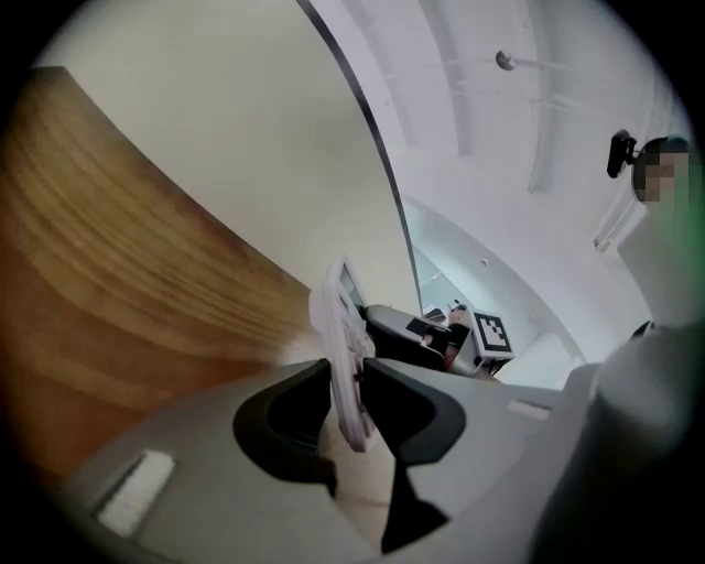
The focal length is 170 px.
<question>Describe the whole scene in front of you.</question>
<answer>My dark gripper jaws are holding a thin, pale device upright near the middle of a round, wide-angle view. A wood-grained surface and a large pale panel fill the left side. On the right is a bright white room with a person at the edge and another gripper-like device further back.</answer>
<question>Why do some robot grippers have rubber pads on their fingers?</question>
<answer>Rubber pads add friction and cushioning, so objects are less likely to slip or get damaged.</answer>
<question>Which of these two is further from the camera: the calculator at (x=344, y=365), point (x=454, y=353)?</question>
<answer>point (x=454, y=353)</answer>
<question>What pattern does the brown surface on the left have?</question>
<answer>Streaky wood grain</answer>
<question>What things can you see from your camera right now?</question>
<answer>I can see my gripper jaws holding a thin pale device, a wood-grained surface, a large pale panel, another gripper-like device, a black-and-white square marker and part of a person.</answer>
